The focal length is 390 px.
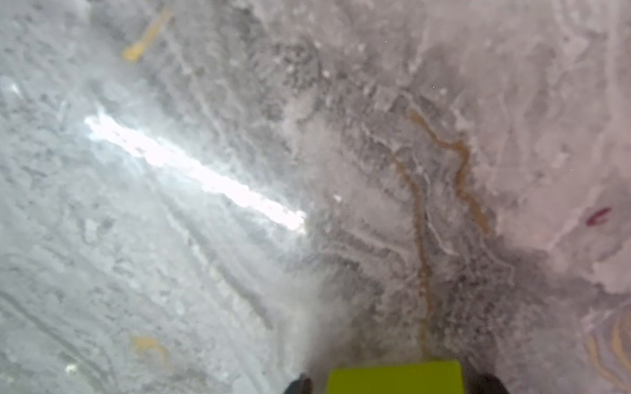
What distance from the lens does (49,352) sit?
0.384 feet

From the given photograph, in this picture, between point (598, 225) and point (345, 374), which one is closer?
point (598, 225)

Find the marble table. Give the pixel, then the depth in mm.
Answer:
[131,198], 92 mm

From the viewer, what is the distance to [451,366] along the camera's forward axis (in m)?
0.09

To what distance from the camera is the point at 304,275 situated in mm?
90

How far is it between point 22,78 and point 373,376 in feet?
0.30

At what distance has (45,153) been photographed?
0.301 ft

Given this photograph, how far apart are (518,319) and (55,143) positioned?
0.338 feet

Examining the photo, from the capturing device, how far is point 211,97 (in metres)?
0.08

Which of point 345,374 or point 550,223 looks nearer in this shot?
point 550,223

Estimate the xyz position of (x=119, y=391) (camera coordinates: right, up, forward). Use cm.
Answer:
(-5.0, -4.8, 11.9)

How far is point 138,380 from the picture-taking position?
11.5 centimetres

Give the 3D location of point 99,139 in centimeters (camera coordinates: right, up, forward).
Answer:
(-4.1, 1.1, 8.7)

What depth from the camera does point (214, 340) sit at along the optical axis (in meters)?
0.10

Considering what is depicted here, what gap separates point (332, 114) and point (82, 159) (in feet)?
0.17

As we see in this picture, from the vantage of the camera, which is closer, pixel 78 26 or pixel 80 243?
pixel 78 26

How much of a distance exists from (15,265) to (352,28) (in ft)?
0.31

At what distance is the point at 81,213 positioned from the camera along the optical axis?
96 mm
